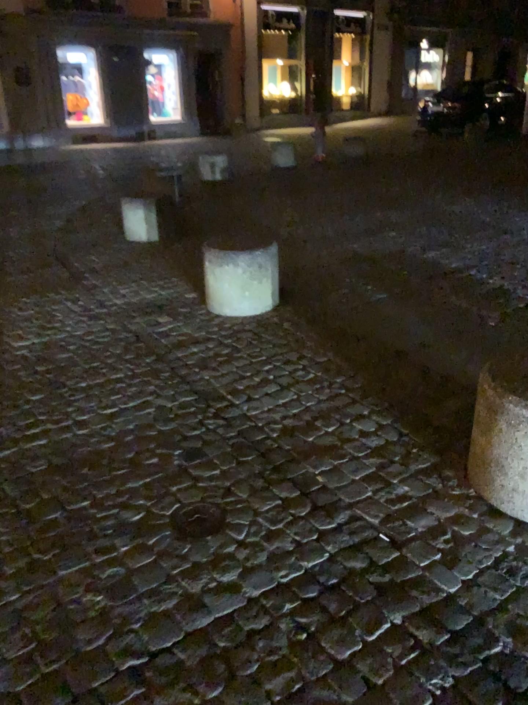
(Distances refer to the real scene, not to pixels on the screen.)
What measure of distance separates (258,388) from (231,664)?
1.48 m

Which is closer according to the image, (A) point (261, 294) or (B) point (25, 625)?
(B) point (25, 625)

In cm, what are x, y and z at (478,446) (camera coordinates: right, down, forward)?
(74, 35, 201)

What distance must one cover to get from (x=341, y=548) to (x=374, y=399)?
97cm

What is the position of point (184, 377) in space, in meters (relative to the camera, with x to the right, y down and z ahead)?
(-0.40, 0.16, 2.94)

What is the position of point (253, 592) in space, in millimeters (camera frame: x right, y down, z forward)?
(-28, 706, 1672)

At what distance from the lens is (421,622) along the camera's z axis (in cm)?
158

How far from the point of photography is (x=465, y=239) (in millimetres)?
4980

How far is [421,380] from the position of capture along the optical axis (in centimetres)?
284

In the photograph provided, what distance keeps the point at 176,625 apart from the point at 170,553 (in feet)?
0.88

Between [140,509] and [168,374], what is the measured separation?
3.48 feet

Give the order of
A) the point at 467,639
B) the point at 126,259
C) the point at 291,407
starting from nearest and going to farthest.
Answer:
the point at 467,639, the point at 291,407, the point at 126,259

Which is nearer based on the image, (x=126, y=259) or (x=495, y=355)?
(x=495, y=355)

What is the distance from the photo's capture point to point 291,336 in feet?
11.1

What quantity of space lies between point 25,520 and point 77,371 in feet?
3.81

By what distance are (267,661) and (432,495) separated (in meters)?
0.87

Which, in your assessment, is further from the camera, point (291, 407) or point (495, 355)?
point (291, 407)

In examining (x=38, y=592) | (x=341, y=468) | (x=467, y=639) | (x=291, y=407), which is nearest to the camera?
(x=467, y=639)

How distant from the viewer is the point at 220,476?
7.16 ft

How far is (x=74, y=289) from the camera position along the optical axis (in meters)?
4.23

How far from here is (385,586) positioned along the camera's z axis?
1.70m

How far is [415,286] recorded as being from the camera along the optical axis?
4055 millimetres

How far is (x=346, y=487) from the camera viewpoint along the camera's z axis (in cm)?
212
